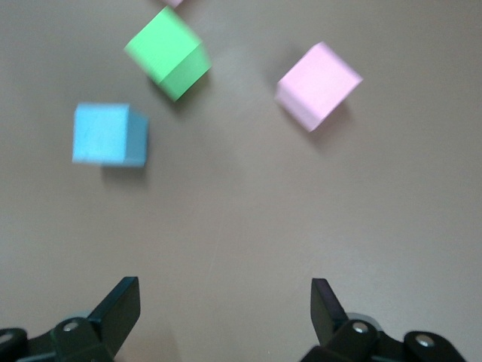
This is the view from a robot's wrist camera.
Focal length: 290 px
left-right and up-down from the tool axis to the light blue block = 138 millimetres to the left and 106 millimetres up.
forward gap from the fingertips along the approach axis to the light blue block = 167 millimetres.
